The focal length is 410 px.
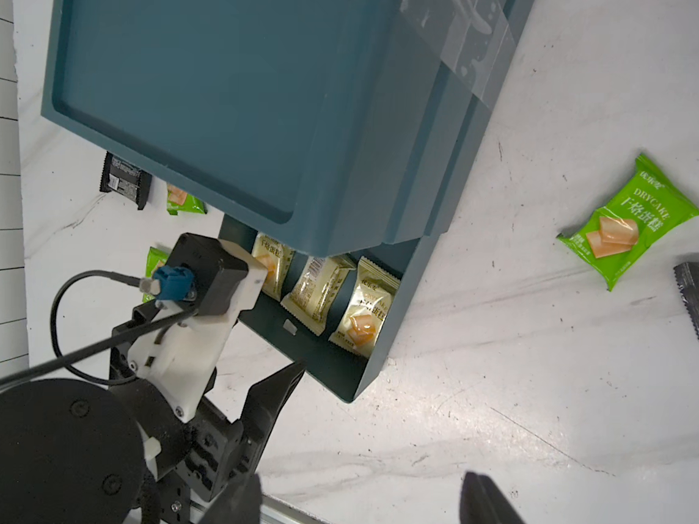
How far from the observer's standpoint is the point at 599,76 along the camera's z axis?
29.2cm

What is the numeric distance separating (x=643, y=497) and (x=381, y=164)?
1.046 feet

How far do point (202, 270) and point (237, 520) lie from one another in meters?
0.19

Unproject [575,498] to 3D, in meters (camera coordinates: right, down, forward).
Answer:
(0.183, 0.178, 0.325)

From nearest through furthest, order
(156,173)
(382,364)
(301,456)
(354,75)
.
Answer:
(354,75) → (156,173) → (382,364) → (301,456)

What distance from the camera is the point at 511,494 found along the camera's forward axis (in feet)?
1.14

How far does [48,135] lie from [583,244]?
0.71m

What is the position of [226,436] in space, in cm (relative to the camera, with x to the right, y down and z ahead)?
(-7.2, 9.6, 24.5)

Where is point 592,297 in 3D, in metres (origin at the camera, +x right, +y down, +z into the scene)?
(0.186, 0.025, 0.307)

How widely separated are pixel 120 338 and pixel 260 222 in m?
0.11

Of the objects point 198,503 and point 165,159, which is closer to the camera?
point 165,159

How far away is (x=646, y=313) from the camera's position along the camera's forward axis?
0.29 m

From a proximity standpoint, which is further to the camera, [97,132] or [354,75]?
[97,132]

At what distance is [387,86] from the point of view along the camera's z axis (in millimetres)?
155

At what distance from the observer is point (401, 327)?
0.38m

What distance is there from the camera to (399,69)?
15.9 cm

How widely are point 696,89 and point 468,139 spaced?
0.15m

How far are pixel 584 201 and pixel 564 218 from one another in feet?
0.06

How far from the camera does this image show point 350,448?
16.54 inches

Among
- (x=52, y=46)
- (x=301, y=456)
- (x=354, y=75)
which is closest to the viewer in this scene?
(x=354, y=75)

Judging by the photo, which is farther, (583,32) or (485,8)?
(583,32)

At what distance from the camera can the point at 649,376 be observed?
294mm

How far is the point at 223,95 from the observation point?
17.2 centimetres
